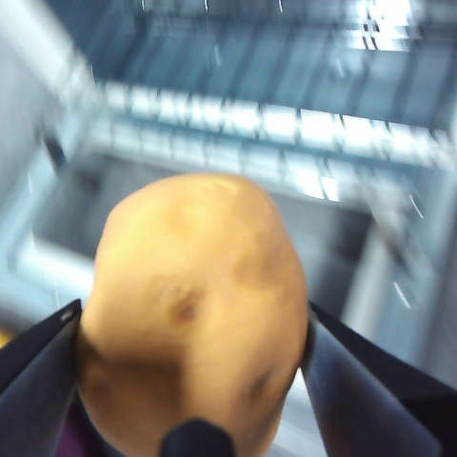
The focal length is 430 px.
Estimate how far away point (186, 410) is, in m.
0.088
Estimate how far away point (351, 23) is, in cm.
31.4
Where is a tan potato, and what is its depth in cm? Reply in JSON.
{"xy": [194, 319], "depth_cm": 8.8}
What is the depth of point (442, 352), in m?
0.237
